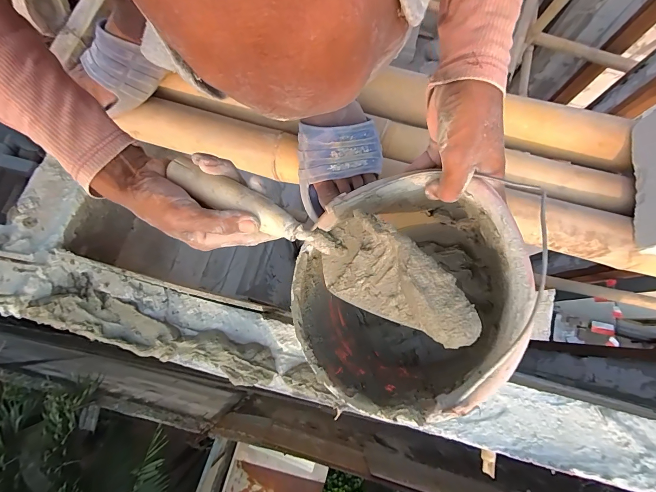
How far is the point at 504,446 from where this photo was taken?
16.65 inches

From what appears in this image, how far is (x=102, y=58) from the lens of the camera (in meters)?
0.435

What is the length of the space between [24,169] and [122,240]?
5.331ft

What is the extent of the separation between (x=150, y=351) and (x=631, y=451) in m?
0.665

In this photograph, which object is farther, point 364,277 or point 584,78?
point 584,78

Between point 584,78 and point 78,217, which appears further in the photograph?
point 584,78

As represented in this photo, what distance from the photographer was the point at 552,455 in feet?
1.369

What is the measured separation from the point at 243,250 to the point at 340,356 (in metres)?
0.988

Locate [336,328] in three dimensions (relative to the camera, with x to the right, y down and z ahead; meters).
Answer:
(0.011, 0.105, 0.403)

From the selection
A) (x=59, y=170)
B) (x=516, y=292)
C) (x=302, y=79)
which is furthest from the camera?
(x=59, y=170)

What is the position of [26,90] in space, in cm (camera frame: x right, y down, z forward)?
(-25.2, -13.0, 26.5)

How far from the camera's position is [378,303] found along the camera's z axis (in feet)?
0.997

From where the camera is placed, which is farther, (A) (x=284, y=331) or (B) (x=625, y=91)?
(B) (x=625, y=91)

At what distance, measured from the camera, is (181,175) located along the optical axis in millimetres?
299

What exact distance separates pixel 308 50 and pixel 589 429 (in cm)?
57.6

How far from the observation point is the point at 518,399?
0.437 metres

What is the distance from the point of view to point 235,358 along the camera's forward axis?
1.434 feet

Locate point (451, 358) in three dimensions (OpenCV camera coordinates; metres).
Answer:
(0.143, 0.130, 0.367)

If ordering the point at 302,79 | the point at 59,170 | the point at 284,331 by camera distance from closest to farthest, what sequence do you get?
the point at 302,79, the point at 284,331, the point at 59,170

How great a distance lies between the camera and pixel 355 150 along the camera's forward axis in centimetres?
41.9

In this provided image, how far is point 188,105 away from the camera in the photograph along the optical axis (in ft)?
1.625

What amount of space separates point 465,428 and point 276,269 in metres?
1.621

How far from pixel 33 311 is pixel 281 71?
1.827 ft
